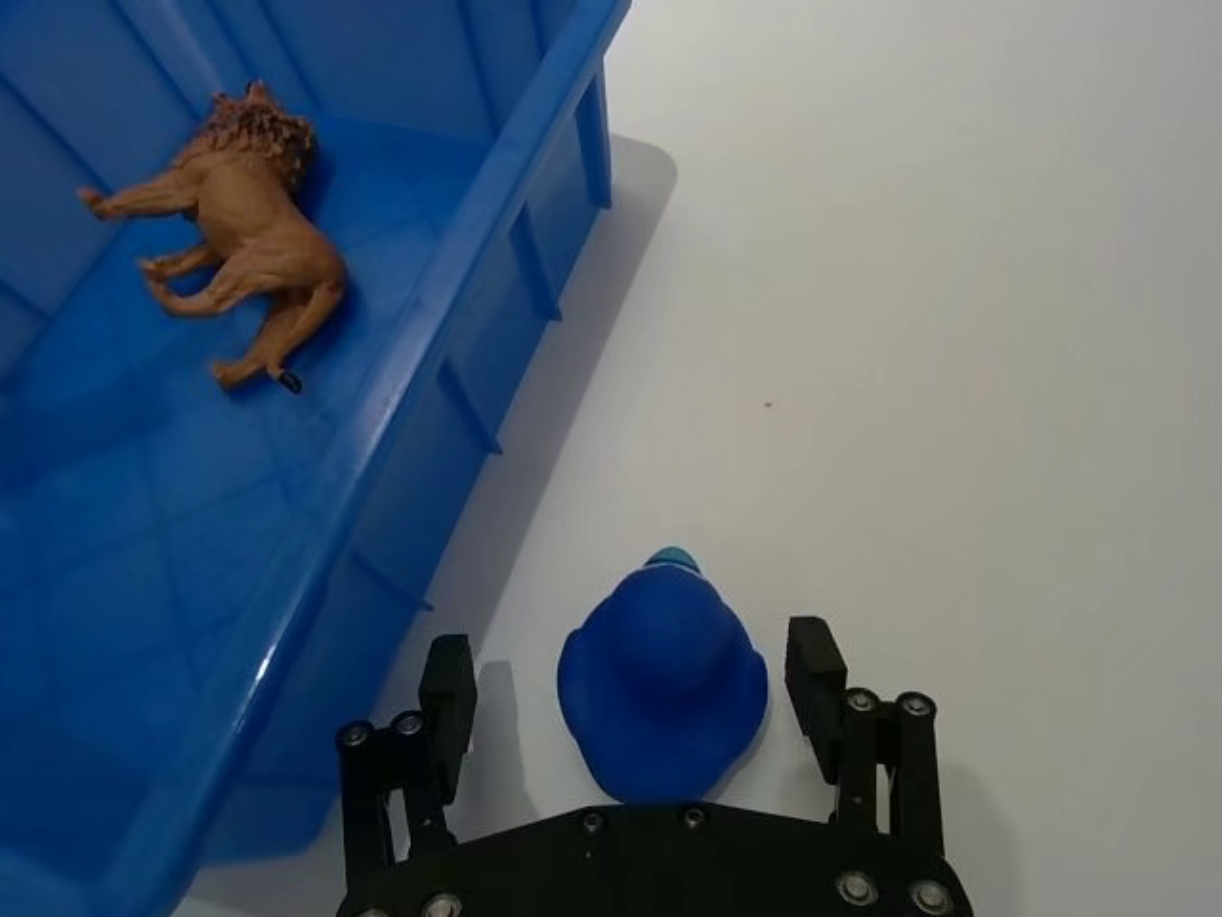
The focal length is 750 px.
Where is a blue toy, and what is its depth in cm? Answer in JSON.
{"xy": [663, 688], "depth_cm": 15.2}
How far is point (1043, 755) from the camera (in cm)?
17.3
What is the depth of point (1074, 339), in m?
0.220
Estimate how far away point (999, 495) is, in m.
0.201
